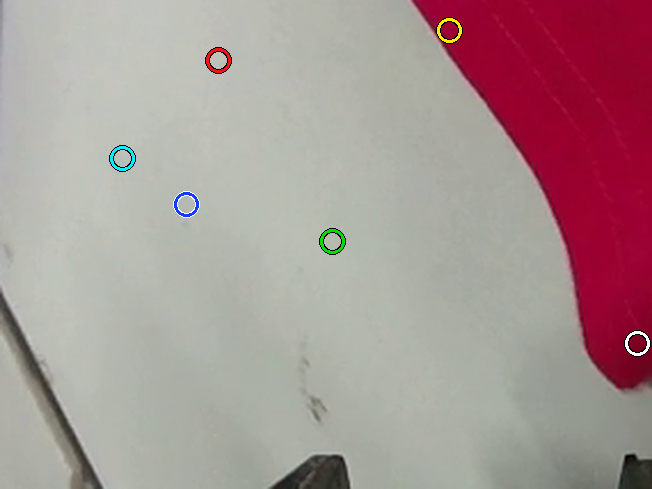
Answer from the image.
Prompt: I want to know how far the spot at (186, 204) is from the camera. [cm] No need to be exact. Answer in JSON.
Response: {"result_cm": 29}

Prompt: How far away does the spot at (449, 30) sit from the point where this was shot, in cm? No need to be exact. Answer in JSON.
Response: {"result_cm": 17}

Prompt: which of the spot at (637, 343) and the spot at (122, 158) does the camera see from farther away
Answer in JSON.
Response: {"result": "spot at (122, 158)"}

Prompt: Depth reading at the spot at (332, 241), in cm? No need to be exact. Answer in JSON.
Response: {"result_cm": 22}

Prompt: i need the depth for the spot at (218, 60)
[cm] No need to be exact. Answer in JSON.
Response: {"result_cm": 26}

